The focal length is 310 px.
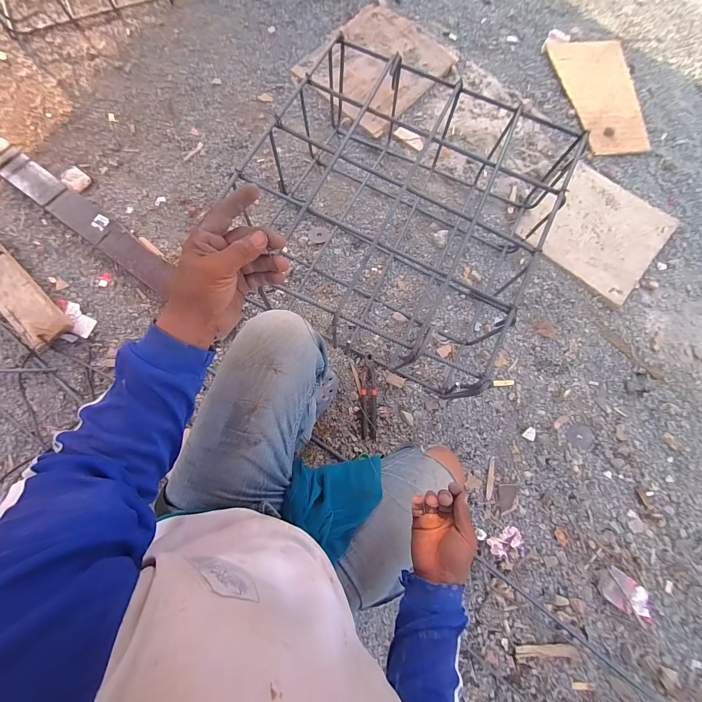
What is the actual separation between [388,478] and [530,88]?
4.669ft

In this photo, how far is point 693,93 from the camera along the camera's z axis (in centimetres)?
108.8

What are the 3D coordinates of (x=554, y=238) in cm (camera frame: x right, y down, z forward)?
(63.4, -35.0, 97.7)

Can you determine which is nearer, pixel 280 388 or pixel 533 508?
pixel 280 388

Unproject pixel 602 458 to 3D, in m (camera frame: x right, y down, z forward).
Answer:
(0.696, 0.297, 0.868)

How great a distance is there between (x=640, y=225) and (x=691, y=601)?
1.05 metres

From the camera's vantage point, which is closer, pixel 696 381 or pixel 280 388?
pixel 280 388

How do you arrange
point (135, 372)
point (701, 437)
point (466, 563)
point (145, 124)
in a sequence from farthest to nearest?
point (145, 124) → point (701, 437) → point (466, 563) → point (135, 372)

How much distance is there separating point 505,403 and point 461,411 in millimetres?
133

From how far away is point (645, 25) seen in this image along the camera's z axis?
1.14 m

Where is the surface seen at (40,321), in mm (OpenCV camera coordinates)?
(-787, -74, 794)

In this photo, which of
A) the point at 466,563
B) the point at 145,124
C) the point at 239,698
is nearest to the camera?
the point at 239,698

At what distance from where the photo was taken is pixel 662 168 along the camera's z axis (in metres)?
1.04

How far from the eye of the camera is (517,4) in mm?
1182

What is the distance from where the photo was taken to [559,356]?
92.2 centimetres

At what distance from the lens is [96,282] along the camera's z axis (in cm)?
88.1

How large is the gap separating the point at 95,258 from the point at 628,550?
65.16 inches

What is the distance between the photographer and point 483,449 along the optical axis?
84.6cm

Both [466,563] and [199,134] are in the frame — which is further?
[199,134]

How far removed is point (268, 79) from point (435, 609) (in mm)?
1480

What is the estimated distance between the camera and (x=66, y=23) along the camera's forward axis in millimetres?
1096

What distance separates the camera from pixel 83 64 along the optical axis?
1062 millimetres

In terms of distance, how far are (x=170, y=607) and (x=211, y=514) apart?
0.24 m
